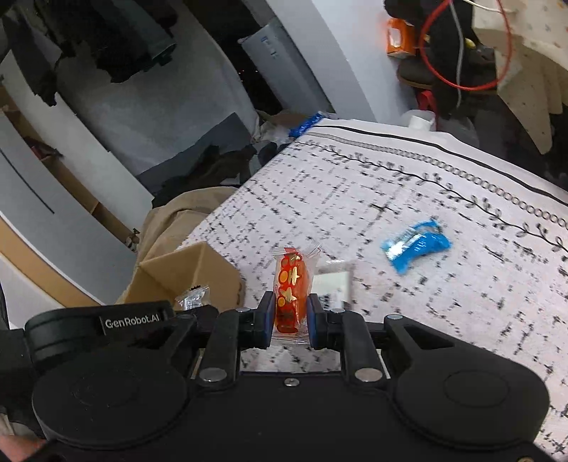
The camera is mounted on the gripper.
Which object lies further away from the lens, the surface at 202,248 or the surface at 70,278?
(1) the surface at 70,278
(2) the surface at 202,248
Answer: (1)
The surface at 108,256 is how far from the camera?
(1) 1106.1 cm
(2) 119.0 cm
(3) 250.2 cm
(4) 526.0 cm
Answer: (2)
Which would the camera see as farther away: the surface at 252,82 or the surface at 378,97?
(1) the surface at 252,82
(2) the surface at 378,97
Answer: (1)
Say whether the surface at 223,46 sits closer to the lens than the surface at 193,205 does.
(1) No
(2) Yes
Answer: (1)
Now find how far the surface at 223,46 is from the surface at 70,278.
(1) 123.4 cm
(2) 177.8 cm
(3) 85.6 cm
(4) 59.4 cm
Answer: (2)
